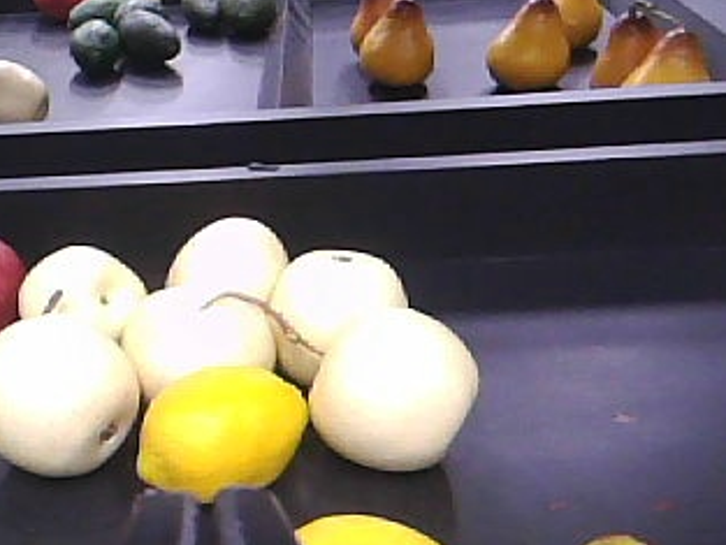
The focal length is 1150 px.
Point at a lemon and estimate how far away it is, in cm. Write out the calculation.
Position in the image: (226, 427)
Edge pixels: (148, 408), (292, 454)
Apparent size = √((292 - 148)² + (454 - 408)²) = 151 px
Actual size ≈ 7.4 cm
Depth = focal length · actual size / apparent size = 1150 · 7.4 / 151 = 56.4 cm
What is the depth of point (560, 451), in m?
0.592
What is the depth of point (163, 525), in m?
0.106
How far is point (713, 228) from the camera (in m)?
0.786
